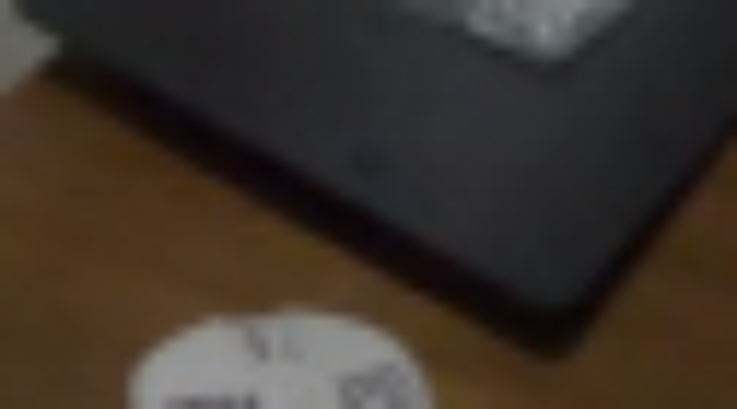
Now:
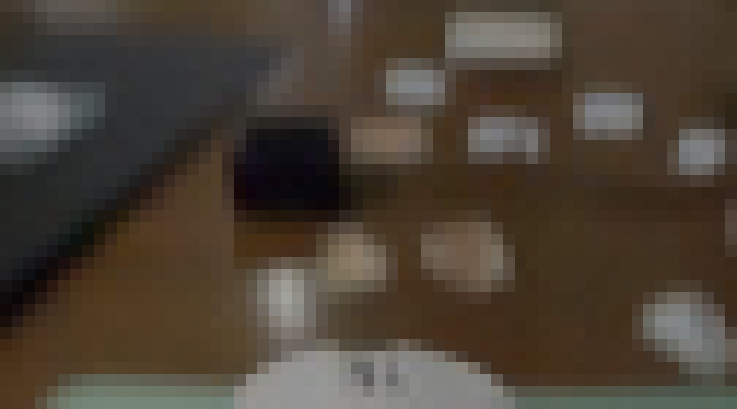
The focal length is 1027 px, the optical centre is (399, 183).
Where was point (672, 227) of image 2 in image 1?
out of view
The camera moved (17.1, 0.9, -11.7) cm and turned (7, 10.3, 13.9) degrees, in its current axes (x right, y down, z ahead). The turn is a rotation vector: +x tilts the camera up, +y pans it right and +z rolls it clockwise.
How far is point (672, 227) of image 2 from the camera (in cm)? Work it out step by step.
Same point in image 1: out of view, so can't triangulate
Estimated depth ~ 45.3 cm
